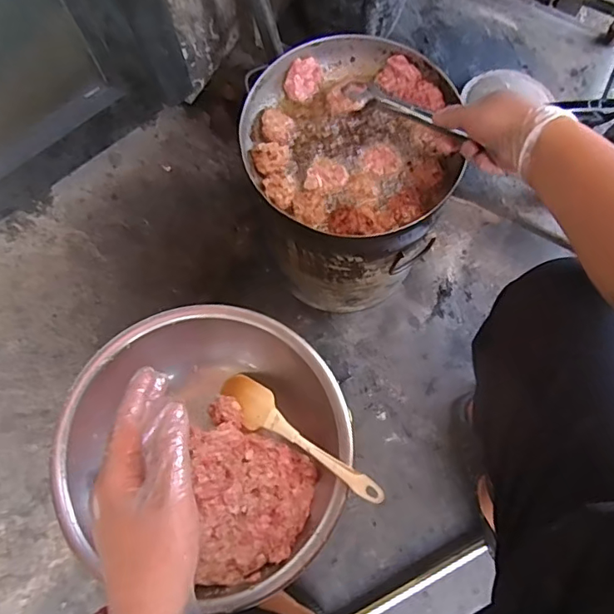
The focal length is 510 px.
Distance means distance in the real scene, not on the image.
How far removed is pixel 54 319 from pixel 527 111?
0.767 meters

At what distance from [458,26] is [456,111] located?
581 mm

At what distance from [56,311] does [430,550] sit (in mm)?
736

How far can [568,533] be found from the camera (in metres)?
0.375

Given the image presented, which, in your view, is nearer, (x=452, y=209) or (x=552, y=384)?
(x=552, y=384)

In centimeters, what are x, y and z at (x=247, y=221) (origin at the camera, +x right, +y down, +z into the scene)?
(-11.6, -16.7, 100.6)

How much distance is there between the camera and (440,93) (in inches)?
26.27

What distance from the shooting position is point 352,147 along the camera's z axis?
0.676 metres

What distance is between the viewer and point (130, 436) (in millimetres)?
350

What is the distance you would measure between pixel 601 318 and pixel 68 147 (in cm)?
77.3

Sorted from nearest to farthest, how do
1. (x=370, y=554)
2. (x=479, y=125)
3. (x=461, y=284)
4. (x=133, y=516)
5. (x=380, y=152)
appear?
(x=133, y=516) < (x=479, y=125) < (x=380, y=152) < (x=370, y=554) < (x=461, y=284)

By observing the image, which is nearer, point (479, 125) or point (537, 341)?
point (537, 341)

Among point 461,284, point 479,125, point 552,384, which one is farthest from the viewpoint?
point 461,284

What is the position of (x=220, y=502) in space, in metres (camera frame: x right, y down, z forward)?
(-0.092, 0.208, 0.546)

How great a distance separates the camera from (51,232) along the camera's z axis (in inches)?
34.83

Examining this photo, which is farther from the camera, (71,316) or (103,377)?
(71,316)

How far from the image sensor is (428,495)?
863 millimetres

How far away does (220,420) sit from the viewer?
1.998 ft

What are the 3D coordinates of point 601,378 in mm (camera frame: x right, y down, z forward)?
(227, 55, 396)

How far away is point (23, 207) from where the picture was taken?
2.864 ft

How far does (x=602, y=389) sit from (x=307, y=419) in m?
0.295

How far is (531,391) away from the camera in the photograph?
1.450 ft

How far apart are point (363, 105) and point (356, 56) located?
7.9 centimetres
